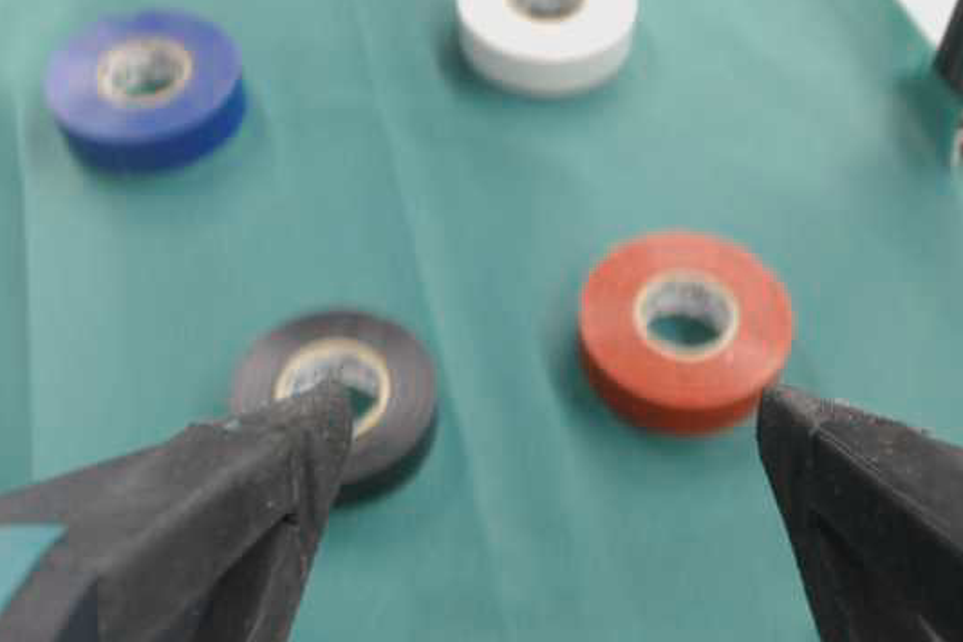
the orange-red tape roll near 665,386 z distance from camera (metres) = 0.380
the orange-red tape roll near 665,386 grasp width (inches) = 2.9
